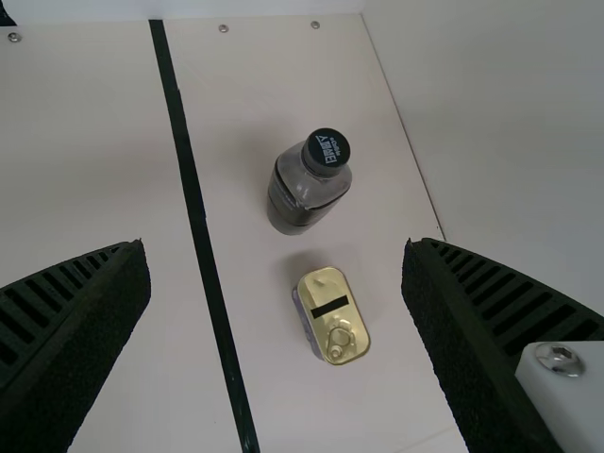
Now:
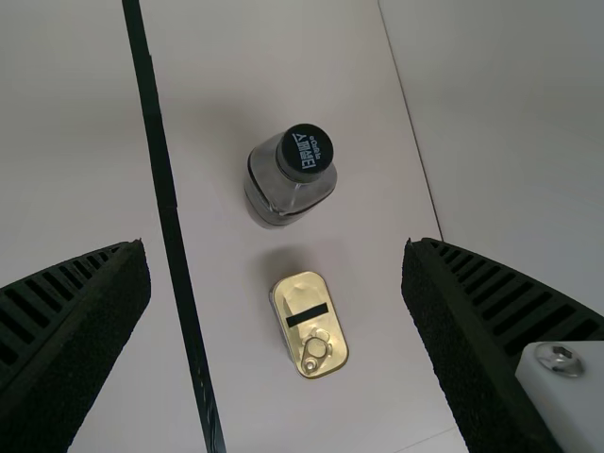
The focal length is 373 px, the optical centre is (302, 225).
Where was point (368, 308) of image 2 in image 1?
[383, 306]
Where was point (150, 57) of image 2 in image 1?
[182, 92]
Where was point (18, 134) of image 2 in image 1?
[70, 157]
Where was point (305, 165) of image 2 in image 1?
[328, 160]
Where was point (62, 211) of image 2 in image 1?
[107, 222]
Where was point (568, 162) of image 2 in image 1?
[548, 155]
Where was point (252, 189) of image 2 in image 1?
[278, 190]
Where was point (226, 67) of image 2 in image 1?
[246, 99]
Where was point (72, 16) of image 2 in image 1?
[117, 62]
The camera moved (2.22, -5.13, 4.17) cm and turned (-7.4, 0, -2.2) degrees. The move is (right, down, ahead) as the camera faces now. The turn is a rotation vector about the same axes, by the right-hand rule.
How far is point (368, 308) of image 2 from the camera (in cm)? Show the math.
Match in image 1: (383, 306)
Lens distortion: small
Without the rotation = (383, 306) rotated by (7.4, 0, 2.2) degrees = (379, 260)
Disparity in y = 260 - 308 = -48 px
Pixels from centre = 260 - 225 = 35 px
Depth = (focal length * move down - pixels from centre * move ahead) / disparity = (373 * (-5.13) - 35 * 4.17) / (-48) = (-1913.49 - 145.95) / (-48) = -2059.44 / (-48) = 42.9 cm
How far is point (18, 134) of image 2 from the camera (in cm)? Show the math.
Match in image 1: (70, 157)
Lens distortion: small
Without the rotation = (70, 157) rotated by (7.4, 0, 2.2) degrees = (66, 96)
Disparity in x = 66 - 18 = 48 px
Pixels from centre = 66 - 302 = -236 px
Depth = (focal length * move right - pixels from centre * move ahead) / disparity = (373 * 2.22 - (-236) * 4.17) / 48 = (828.06 - (-984.12)) / 48 = 1812.18 / 48 = 37.8 cm
